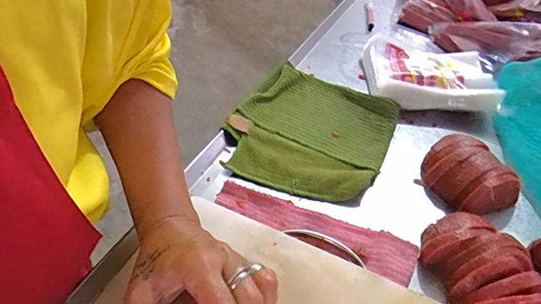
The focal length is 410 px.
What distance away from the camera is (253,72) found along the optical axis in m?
2.080

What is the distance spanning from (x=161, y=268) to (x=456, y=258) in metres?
0.278

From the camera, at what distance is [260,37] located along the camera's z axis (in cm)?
233.1

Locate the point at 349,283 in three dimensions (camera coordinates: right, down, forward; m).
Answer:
(0.071, 0.120, 0.371)

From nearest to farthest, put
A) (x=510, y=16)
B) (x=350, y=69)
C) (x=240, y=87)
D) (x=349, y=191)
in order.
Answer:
(x=349, y=191) → (x=350, y=69) → (x=510, y=16) → (x=240, y=87)

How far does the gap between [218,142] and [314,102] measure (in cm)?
16.8

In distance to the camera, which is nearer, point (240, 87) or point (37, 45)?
point (37, 45)

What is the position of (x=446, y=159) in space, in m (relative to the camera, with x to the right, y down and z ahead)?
(0.213, 0.009, 0.494)

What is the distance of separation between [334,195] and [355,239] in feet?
0.192

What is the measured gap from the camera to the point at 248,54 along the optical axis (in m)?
2.228

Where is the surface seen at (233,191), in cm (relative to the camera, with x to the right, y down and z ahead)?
(-4.1, 4.4, 45.4)

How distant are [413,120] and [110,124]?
426 millimetres

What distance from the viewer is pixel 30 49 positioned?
19.4 centimetres

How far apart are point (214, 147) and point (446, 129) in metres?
0.346

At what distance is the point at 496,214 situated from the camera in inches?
20.19

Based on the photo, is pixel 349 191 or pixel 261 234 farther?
pixel 349 191

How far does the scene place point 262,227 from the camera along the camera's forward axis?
1.320 ft

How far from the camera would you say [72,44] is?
22.0 centimetres

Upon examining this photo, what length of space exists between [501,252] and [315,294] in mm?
188

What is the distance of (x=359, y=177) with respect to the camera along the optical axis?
18.89 inches

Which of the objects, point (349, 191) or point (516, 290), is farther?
point (349, 191)

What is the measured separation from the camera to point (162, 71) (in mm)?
378

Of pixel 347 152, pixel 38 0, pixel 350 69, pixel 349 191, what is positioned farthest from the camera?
pixel 350 69
